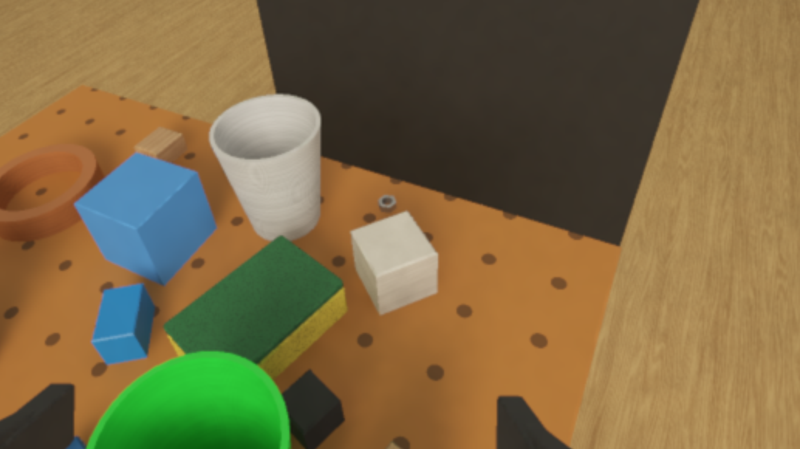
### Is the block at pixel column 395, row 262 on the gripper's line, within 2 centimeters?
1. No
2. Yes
1.

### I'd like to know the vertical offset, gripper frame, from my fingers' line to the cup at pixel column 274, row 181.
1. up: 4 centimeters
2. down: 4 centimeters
1.

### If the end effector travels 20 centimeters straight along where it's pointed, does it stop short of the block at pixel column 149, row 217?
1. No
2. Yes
2.

